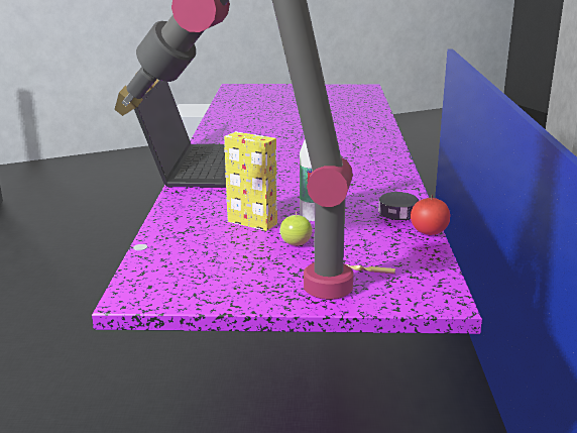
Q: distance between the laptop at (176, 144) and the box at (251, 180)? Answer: Close to 0.48 meters.
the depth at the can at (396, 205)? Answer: Roughly 1.46 meters from the viewpoint.
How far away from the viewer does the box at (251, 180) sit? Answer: It's 1.40 meters away.
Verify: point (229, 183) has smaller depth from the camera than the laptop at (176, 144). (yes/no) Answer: yes
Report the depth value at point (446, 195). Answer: I'd estimate 2.68 meters.
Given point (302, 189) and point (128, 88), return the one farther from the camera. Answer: Point (302, 189) is deeper.
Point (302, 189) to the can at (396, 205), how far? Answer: They're about 0.20 meters apart.
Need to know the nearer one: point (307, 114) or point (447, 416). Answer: Point (307, 114).
